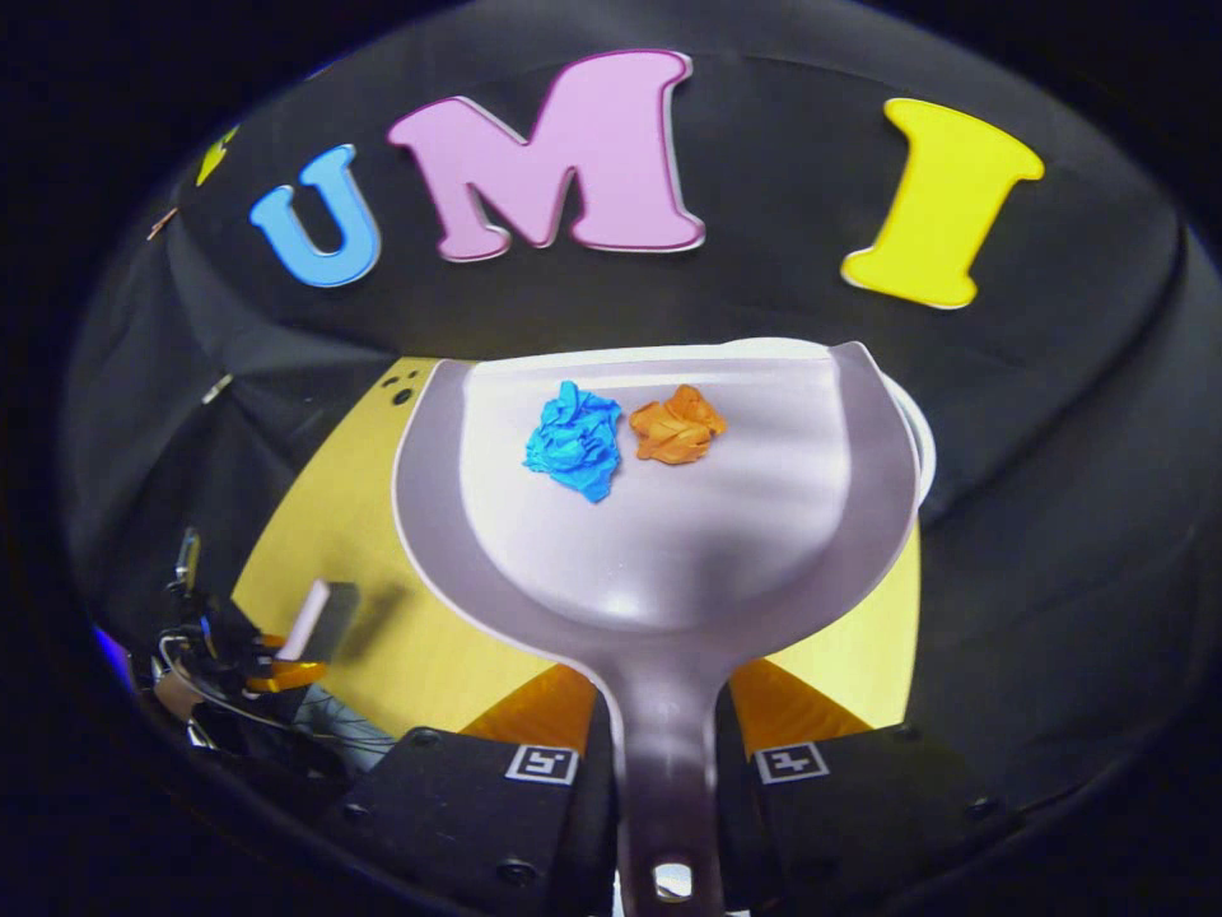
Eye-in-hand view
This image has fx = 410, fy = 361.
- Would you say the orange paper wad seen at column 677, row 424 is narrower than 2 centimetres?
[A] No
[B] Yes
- [A] No
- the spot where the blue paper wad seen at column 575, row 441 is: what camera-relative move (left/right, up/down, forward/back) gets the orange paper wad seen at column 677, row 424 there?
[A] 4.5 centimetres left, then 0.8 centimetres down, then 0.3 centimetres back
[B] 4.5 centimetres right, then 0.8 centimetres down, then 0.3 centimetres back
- [A] 4.5 centimetres left, then 0.8 centimetres down, then 0.3 centimetres back
